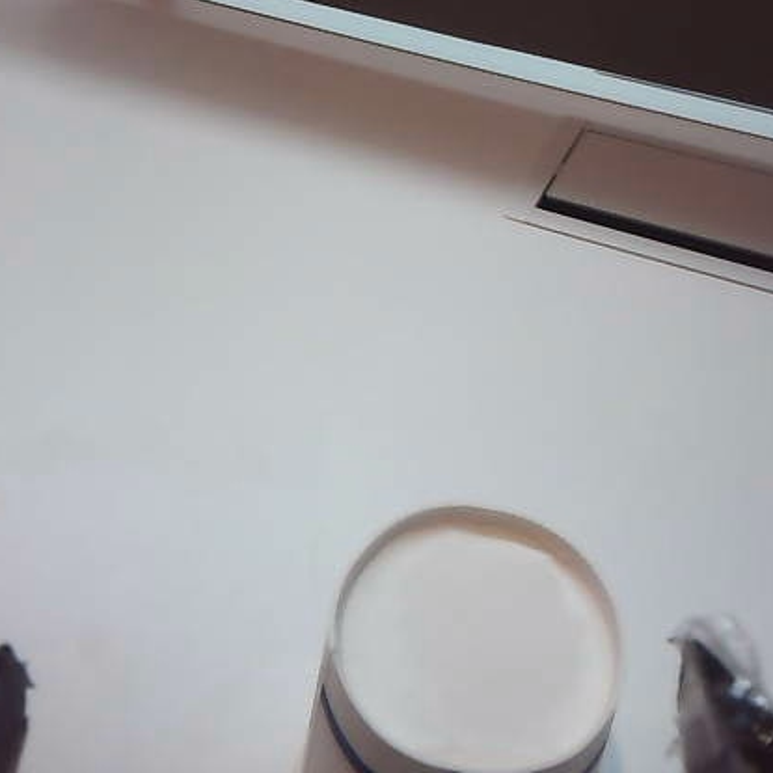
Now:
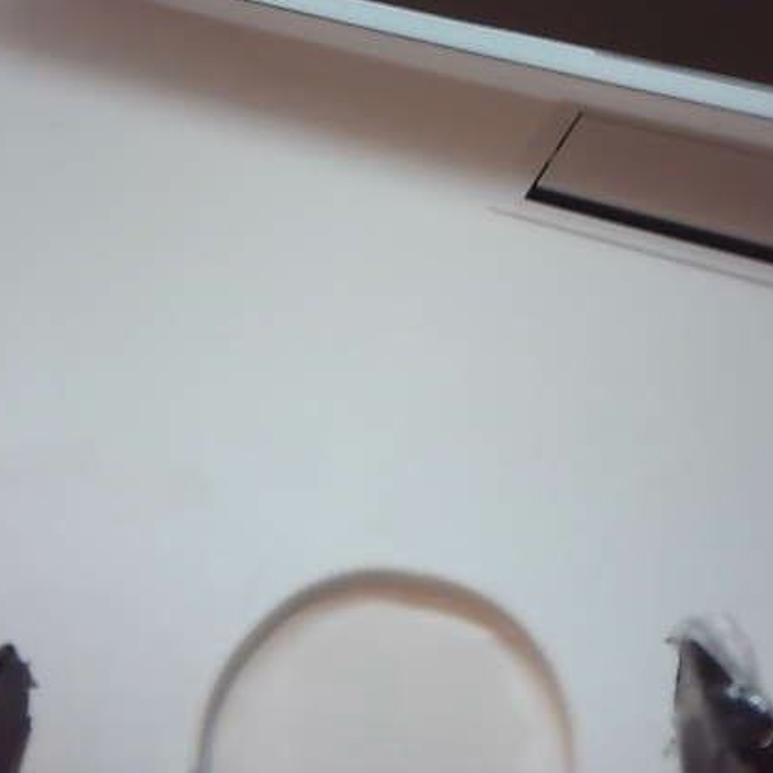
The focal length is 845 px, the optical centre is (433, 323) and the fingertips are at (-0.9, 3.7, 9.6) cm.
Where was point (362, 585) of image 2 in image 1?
[431, 520]
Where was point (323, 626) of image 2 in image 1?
[397, 565]
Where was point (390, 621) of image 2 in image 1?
[460, 551]
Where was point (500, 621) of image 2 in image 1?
[560, 548]
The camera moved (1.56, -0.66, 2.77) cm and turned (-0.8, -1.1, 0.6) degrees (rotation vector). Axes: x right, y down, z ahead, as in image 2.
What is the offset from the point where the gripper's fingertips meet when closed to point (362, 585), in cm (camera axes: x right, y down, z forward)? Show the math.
In image 1: (431, 520)
Lens distortion: small
Corrected for the turn = (431, 520) rotated by (0.8, 1.1, -0.6) degrees = (449, 508)
Parallax in x = 449 - 362 = 87 px
Pixels from centre = 449 - 433 = 16 px
Depth = (focal length * move right - pixels from centre * move ahead) / parallax = (845 * 1.56 - 16 * 2.77) / 87 = (1318.2 - 44.32) / 87 = 1273.88 / 87 = 14.6 cm
Right of the camera = (x - centre x) * depth / focal length = (362 - 433) * 14.6 / 845 = -1.2 cm
Down from the camera = (y - centre y) * depth / focal length = (585 - 323) * 14.6 / 845 = 4.5 cm
Offset = (right, down, depth) - fingertips = (-1.2, 4.5, 14.6) - (-0.9, 3.7, 9.6) = (-0.3, 0.8, 5.0) cm
Is that point where the fingertips would close? no
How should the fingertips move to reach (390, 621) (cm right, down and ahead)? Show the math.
In image 1: (460, 551)
Lens distortion: small
Corrected for the turn = (460, 551) rotated by (0.8, 1.1, -0.6) degrees = (478, 538)
Parallax in x = 478 - 390 = 88 px
Pixels from centre = 478 - 433 = 45 px
Depth = (focal length * move right - pixels from centre * move ahead) / parallax = (845 * 1.56 - 45 * 2.77) / 88 = (1318.2 - 124.65) / 88 = 1193.55 / 88 = 13.6 cm
Right of the camera = (x - centre x) * depth / focal length = (390 - 433) * 13.6 / 845 = -0.7 cm
Down from the camera = (y - centre y) * depth / focal length = (621 - 323) * 13.6 / 845 = 4.8 cm
Offset = (right, down, depth) - fingertips = (-0.7, 4.8, 13.6) - (-0.9, 3.7, 9.6) = (0.2, 1.1, 4.0) cm
Is that point where the fingertips would close? no
